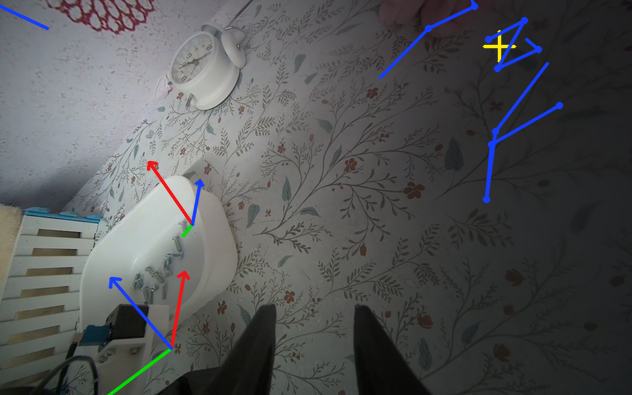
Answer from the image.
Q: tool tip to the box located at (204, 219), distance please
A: The gap is 21.2 cm.
